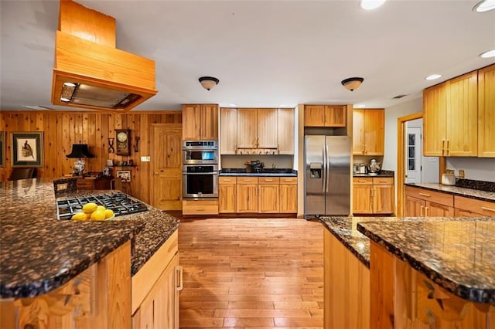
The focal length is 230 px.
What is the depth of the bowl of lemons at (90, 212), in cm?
130.5
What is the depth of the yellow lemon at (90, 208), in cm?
134.0
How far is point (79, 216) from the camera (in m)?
1.221
